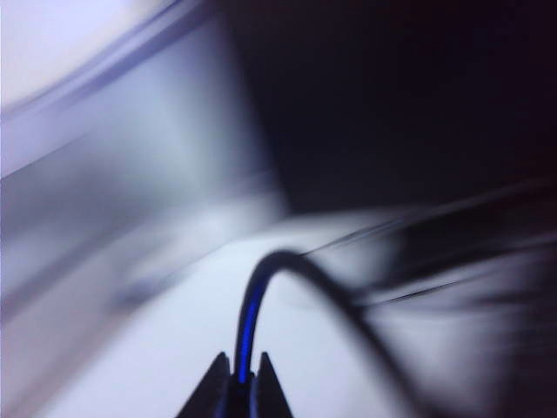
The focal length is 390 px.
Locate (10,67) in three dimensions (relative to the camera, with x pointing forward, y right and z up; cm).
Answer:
(73.7, -51.0, 26.1)

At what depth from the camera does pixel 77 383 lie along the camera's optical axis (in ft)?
1.806

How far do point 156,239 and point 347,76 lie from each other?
1.915 ft

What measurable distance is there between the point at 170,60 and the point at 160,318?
38.2cm

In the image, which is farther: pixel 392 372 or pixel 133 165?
pixel 133 165

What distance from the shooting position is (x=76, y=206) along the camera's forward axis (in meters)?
0.799

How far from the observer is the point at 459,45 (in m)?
0.282

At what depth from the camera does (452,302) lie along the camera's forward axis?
1.205 ft

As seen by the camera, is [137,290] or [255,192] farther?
[137,290]

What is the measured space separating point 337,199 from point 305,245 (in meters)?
0.195

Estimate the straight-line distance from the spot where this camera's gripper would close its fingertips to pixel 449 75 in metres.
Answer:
0.275

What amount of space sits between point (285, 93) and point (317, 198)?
0.375 feet

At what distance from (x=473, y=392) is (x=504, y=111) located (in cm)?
20.2

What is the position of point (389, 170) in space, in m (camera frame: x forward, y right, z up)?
(0.363, 0.097, 0.034)

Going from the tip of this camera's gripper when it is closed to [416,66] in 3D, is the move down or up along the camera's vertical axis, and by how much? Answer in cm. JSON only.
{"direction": "up", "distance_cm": 14.5}

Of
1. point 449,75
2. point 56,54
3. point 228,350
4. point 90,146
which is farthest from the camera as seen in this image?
point 90,146

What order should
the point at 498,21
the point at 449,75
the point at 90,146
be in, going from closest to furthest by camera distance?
the point at 498,21
the point at 449,75
the point at 90,146

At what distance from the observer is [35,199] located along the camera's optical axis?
74.6cm

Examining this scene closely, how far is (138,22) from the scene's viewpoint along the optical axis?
0.568 meters

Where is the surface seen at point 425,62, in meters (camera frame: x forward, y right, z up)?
(0.299, 0.107, 0.109)

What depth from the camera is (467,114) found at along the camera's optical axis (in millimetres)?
304

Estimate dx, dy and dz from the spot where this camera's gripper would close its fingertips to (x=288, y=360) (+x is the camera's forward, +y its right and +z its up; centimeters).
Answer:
(31.6, 1.4, -12.1)

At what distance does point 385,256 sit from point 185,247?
1.427ft

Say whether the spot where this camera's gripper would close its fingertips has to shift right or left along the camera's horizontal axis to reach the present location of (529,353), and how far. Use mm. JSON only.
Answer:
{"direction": "right", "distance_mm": 177}

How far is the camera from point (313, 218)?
0.441 meters

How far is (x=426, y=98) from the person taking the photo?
1.027ft

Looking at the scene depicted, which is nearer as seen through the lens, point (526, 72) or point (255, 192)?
point (526, 72)
